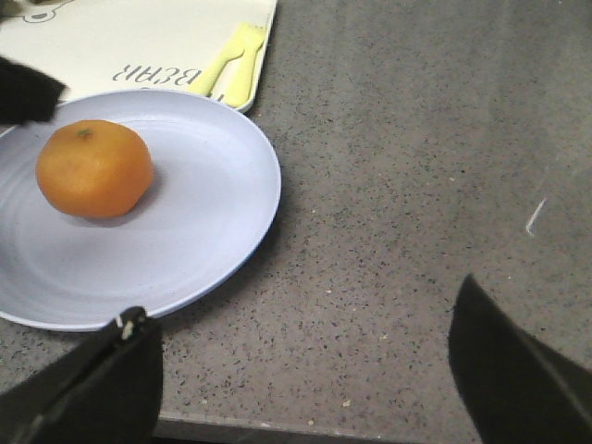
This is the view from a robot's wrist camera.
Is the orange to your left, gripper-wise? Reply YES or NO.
YES.
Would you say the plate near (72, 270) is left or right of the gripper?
Left.
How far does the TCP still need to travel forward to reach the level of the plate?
0.180 m.
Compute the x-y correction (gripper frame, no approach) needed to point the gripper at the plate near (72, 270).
Left 0.155 m, down 0.077 m.
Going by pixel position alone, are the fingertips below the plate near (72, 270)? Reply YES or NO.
YES.
